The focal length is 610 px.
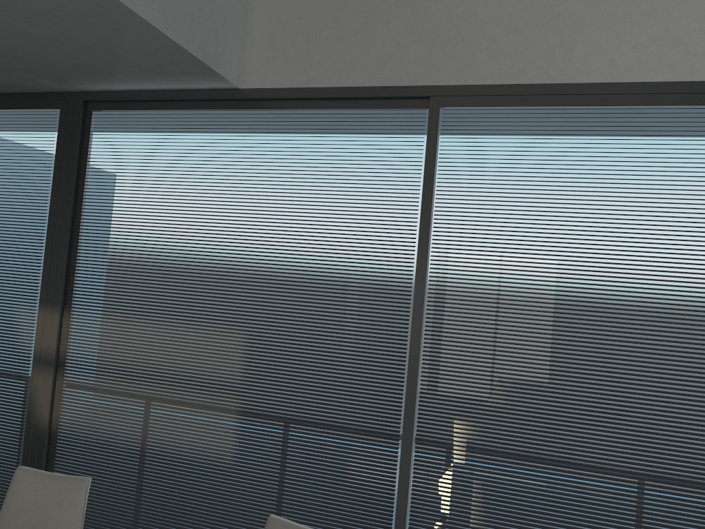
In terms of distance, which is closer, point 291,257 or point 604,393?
point 604,393

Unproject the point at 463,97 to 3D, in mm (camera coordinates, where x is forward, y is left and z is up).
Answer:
(2738, -495, 749)

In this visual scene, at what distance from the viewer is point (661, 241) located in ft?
8.08

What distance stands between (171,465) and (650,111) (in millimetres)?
2722

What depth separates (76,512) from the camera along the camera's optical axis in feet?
7.23

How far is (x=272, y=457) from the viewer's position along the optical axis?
288cm

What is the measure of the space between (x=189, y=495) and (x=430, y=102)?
2211 millimetres

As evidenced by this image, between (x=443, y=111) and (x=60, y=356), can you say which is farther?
(x=60, y=356)

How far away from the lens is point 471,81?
273 cm

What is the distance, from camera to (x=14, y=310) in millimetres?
3399

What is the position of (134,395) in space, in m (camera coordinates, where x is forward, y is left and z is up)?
(3.12, 1.11, -0.67)

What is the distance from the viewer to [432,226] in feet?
8.99

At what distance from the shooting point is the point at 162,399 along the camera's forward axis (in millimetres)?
3078

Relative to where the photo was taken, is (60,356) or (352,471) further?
(60,356)

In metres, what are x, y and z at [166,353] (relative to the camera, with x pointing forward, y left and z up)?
(3.10, 0.95, -0.45)

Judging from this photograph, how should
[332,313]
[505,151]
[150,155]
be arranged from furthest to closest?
[150,155]
[332,313]
[505,151]

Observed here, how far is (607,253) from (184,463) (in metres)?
2.20

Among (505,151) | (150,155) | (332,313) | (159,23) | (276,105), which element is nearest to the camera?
(159,23)

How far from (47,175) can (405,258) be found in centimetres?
210

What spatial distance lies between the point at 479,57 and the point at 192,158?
1508mm

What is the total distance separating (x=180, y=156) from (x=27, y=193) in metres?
1.00

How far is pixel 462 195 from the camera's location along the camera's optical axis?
2710 mm

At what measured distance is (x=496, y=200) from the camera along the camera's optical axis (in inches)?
105
